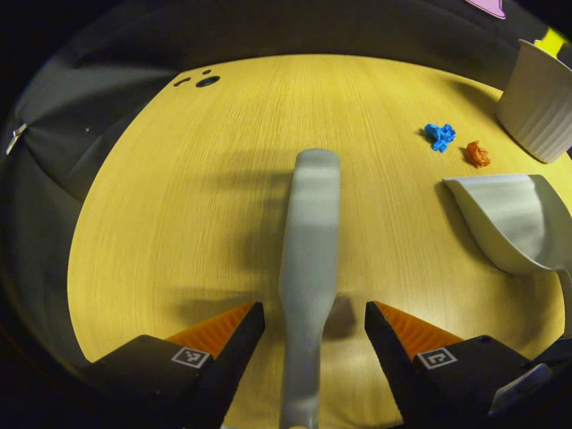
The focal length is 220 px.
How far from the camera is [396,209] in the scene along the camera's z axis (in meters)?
0.192

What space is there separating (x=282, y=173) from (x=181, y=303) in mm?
177

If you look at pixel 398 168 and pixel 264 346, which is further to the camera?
pixel 398 168

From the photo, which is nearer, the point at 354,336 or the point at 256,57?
the point at 354,336

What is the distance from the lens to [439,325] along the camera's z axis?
13.6 cm

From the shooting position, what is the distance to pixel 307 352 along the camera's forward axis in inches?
3.77

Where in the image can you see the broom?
[309,246]

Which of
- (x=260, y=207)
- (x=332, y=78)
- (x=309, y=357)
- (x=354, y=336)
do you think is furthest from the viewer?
(x=332, y=78)

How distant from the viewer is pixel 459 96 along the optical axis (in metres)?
0.276

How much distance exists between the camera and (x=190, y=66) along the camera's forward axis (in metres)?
0.394

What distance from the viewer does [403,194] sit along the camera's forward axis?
198mm

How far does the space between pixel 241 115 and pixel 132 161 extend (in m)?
0.188

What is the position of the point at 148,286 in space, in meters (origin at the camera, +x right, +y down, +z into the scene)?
(-0.142, 0.083, 0.179)

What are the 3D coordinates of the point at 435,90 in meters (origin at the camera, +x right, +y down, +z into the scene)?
(0.289, -0.285, 0.288)

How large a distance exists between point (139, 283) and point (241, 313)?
139 mm

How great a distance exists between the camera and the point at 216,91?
0.325 m

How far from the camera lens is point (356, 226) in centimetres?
19.0

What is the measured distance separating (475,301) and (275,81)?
1.502 ft
